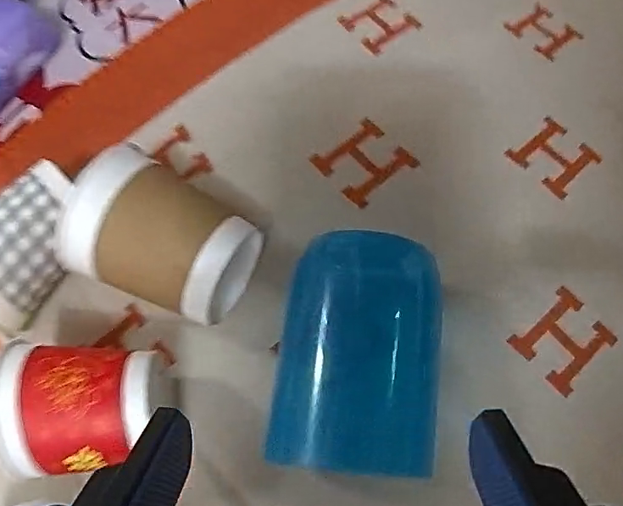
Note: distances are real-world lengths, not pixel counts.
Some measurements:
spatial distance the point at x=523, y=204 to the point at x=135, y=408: 24 centimetres
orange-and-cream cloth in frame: Y
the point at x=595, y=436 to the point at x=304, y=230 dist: 20 centimetres
